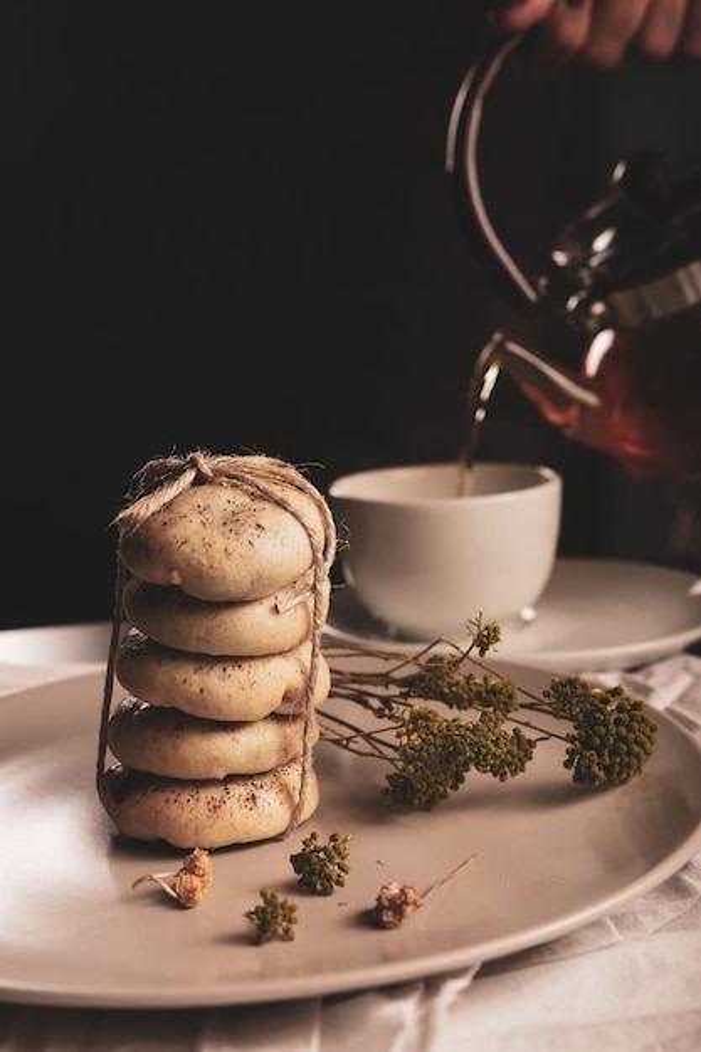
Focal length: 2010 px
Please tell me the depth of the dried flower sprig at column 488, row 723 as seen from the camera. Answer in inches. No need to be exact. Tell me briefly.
Approximately 24 inches.
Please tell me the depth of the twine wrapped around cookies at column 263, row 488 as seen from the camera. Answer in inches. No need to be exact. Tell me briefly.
Approximately 23 inches.
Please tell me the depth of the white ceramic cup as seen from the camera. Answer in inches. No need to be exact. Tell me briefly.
Approximately 33 inches.
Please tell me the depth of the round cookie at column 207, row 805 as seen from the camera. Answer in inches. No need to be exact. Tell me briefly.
Approximately 23 inches.
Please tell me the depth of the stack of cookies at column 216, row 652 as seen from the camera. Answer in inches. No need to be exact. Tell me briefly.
Approximately 23 inches.
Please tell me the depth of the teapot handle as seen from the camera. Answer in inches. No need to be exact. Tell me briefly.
Approximately 33 inches.
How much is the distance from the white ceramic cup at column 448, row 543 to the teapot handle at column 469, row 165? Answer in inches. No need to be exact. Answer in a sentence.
It's about 6 inches.
